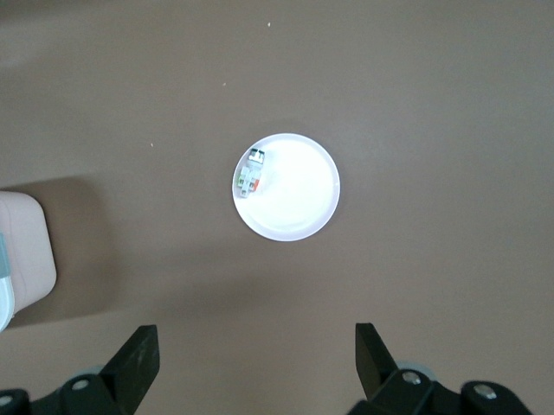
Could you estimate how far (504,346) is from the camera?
1.959 feet

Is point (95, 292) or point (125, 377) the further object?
point (95, 292)

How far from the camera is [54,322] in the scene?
62.0cm

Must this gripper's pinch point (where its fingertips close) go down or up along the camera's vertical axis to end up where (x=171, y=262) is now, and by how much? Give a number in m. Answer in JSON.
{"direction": "down", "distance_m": 0.038}

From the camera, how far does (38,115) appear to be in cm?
59.9

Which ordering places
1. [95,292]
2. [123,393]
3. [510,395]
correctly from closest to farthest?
[510,395]
[123,393]
[95,292]

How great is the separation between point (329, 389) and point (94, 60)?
28.74 inches

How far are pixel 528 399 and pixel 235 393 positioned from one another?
53.1cm

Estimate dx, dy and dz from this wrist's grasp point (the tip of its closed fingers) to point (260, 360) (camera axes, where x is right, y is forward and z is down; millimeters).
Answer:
(-22, 448, 220)

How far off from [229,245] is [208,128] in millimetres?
211

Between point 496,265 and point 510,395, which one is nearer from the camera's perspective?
point 510,395

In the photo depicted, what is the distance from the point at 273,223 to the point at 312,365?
0.889ft

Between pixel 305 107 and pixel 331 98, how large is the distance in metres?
0.05

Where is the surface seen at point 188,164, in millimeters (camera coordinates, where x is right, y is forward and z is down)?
(-162, 596, -79)

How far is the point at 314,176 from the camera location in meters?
0.59

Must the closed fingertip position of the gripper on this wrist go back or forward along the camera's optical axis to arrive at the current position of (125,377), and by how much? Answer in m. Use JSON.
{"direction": "back", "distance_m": 0.046}

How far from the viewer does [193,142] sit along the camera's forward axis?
594 millimetres

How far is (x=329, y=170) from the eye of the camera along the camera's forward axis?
58.2cm

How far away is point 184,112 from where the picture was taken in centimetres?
59.1

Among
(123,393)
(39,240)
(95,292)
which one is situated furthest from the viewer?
(95,292)

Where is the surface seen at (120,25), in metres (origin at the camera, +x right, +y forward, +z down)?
(-0.280, 0.586, -0.324)

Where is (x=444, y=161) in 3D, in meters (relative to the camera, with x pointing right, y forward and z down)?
(0.289, 0.582, -0.083)

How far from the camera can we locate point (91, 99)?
595 millimetres

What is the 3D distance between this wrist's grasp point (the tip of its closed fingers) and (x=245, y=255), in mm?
442

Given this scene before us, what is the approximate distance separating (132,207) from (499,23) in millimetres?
715

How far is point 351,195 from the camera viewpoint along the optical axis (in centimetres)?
59.0

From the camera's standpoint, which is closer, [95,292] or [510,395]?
[510,395]
